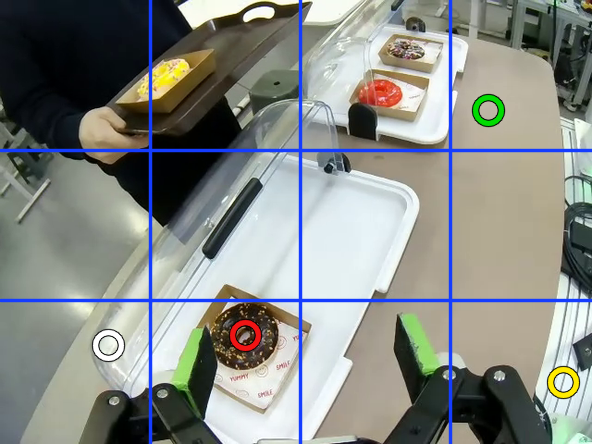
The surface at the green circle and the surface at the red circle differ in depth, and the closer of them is the surface at the red circle.
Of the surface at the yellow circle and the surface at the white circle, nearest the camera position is the surface at the white circle.
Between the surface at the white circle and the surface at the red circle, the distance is 181 millimeters.
